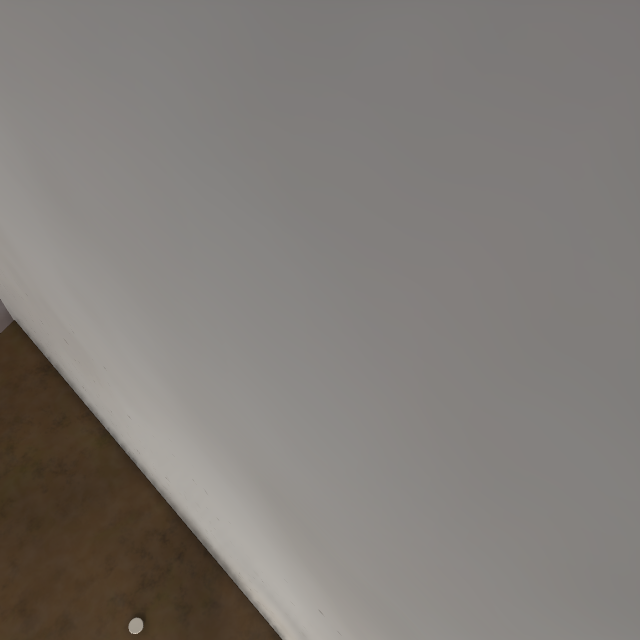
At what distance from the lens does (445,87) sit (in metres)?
0.138

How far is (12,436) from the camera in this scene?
1.542 m

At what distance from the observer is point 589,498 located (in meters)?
0.190

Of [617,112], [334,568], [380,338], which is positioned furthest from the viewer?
[334,568]

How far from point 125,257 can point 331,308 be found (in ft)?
0.840

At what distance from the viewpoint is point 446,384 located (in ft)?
0.700

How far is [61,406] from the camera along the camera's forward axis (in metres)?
1.610

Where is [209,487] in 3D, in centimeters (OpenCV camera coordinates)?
(-17.3, 26.2, 82.3)

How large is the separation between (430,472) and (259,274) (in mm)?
135

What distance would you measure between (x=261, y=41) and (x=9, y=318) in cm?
193.6

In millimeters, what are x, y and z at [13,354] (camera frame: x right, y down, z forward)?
(-970, 109, 1662)

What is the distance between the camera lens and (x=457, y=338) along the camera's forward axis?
0.192 meters

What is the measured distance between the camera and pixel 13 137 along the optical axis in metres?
0.468

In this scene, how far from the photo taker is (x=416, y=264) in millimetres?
185

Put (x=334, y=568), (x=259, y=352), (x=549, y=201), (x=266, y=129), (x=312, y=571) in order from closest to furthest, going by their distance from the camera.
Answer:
(x=549, y=201) < (x=266, y=129) < (x=259, y=352) < (x=334, y=568) < (x=312, y=571)

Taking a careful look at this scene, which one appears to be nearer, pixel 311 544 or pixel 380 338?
pixel 380 338

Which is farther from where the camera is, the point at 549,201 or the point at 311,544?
the point at 311,544

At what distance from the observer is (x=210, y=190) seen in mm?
262

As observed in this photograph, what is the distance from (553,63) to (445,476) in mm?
195

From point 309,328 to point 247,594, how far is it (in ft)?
4.589

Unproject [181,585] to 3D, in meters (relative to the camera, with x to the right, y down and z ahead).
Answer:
(-0.378, 0.724, 1.432)

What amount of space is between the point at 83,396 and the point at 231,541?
79.1 cm

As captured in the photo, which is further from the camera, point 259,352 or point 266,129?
point 259,352
